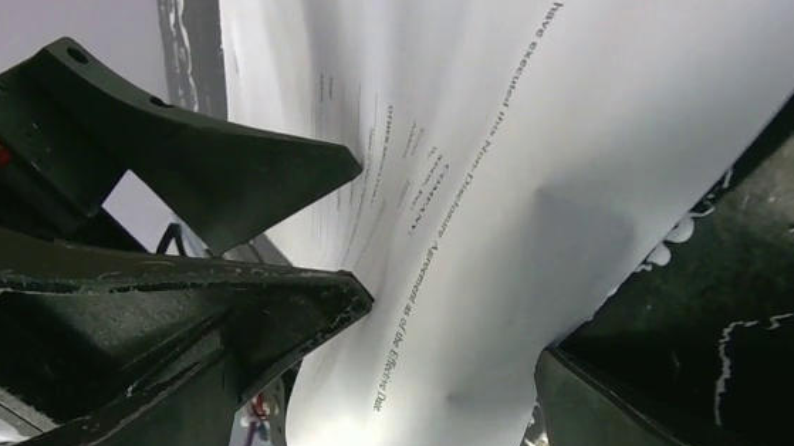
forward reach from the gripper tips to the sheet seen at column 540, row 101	0.04m
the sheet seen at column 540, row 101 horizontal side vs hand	right
